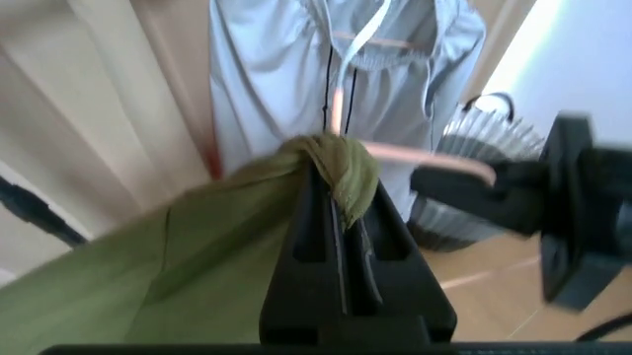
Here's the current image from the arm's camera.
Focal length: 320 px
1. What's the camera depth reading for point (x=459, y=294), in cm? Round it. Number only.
116
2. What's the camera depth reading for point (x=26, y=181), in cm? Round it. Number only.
59
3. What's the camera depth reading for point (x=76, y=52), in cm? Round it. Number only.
49
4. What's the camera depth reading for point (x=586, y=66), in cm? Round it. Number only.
110
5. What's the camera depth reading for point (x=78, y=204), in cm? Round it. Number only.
69
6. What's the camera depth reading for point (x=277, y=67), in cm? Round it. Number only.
57
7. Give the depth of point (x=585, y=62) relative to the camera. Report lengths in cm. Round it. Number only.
109
